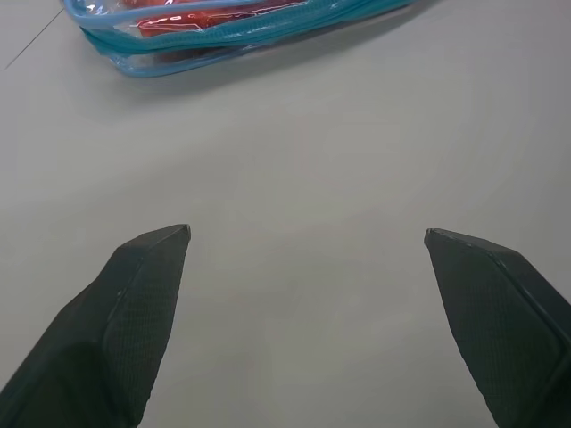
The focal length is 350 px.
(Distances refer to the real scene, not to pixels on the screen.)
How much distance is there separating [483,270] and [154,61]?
224 millimetres

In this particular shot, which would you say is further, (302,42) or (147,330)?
(302,42)

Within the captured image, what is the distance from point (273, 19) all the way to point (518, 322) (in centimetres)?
20.2

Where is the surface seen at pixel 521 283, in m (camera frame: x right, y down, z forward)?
(0.044, 0.013, 0.064)

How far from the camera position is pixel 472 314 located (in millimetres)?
77

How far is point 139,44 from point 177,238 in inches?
6.70

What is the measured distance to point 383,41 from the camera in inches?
8.41

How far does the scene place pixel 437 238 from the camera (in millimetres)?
96

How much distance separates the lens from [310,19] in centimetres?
20.6

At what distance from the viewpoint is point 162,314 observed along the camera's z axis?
0.079 metres

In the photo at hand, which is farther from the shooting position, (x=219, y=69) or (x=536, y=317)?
(x=219, y=69)

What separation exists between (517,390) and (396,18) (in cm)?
21.9

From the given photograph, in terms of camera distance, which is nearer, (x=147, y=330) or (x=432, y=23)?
(x=147, y=330)

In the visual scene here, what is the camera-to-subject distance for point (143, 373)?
6.8cm

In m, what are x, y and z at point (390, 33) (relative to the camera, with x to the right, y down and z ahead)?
(0.064, -0.112, 0.214)

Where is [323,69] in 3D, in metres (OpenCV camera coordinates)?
(0.023, -0.088, 0.211)

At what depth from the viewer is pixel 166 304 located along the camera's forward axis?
8.2cm

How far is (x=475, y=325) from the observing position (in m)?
0.075

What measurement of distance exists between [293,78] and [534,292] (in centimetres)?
18.1

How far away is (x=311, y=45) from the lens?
220 mm
